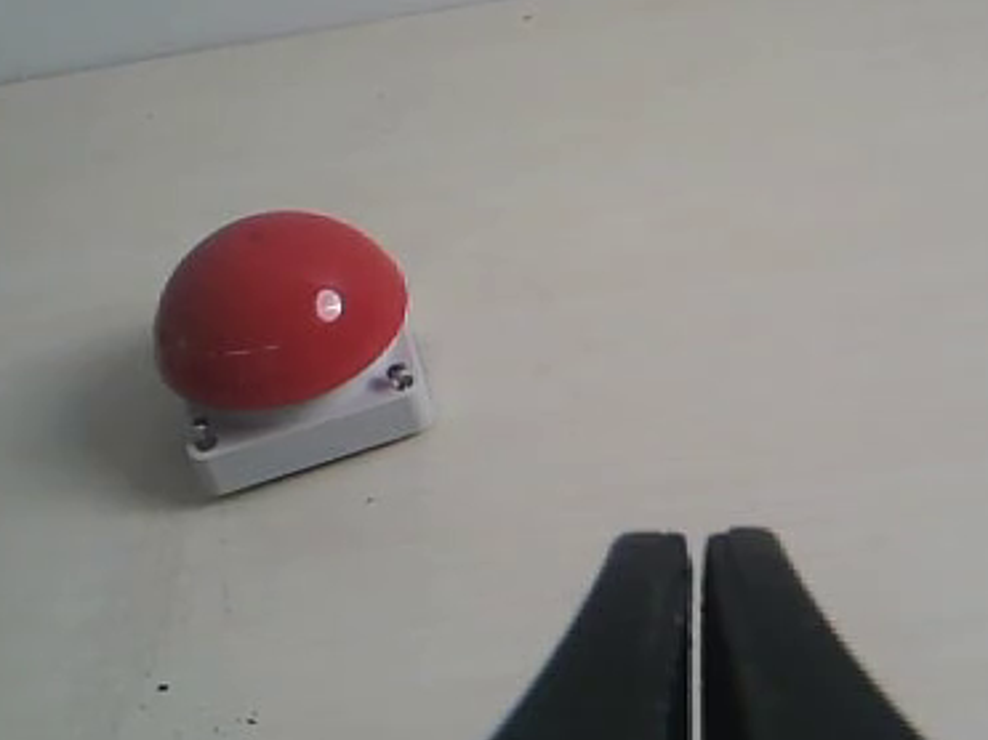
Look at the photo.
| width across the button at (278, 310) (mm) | 87 |
